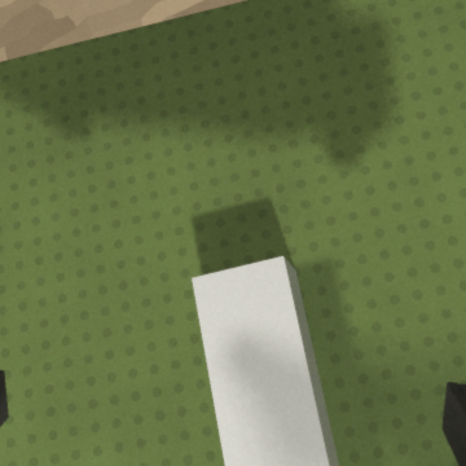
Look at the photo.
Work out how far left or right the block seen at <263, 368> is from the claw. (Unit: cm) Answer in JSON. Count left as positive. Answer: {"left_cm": -0.4}
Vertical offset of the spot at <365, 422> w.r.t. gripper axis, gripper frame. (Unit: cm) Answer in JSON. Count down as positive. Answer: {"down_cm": 5.5}
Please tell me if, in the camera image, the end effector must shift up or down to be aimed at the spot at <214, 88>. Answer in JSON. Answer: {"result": "up"}
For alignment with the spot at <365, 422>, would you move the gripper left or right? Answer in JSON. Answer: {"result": "right"}
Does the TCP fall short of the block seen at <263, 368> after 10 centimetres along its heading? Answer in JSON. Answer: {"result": false}
